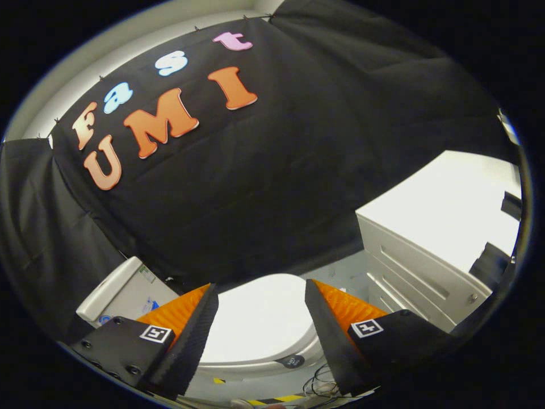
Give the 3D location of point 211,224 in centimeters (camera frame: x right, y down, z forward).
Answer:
(-35.3, 13.3, 103.1)

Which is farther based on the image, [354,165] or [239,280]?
[239,280]

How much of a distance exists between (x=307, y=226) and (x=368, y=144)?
68.7 centimetres

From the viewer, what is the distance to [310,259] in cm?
124.1

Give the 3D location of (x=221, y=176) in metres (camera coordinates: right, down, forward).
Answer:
(-0.263, -0.168, 0.925)

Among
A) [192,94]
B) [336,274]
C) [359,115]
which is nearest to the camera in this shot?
[192,94]

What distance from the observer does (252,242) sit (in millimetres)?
1115

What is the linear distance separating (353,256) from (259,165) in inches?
38.37

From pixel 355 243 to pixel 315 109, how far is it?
1.028m

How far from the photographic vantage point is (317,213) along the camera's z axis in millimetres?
1080

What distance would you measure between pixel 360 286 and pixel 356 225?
1.494 ft

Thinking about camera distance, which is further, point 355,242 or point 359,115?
point 355,242

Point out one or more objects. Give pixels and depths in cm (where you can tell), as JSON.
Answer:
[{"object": "small dark oval tag", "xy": [293, 360]}, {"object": "striped yellow-and-black tape", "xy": [277, 399]}, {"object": "white tank", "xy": [119, 289], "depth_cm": 36.4}, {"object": "white cabinet", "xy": [426, 261]}, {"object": "white toilet lid", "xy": [260, 324]}, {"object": "black cloth wall", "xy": [289, 187], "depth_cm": 99.3}]

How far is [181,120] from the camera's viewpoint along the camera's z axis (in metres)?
0.790

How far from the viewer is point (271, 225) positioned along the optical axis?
3.535ft

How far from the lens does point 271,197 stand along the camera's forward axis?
1.006m

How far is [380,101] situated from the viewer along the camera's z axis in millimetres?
698

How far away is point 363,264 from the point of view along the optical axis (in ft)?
3.563
